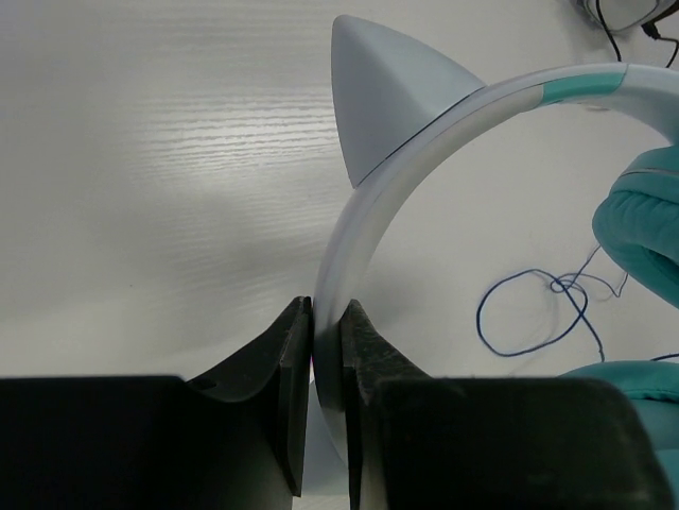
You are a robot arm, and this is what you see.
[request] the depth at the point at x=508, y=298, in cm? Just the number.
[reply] 34.4
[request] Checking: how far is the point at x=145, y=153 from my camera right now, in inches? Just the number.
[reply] 8.7
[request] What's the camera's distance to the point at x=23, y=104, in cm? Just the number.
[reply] 19.8
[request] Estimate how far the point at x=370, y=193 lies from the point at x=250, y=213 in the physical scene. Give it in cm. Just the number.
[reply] 14.6
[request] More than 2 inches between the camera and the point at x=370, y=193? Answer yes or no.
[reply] Yes
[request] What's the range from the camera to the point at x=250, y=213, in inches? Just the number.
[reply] 9.7
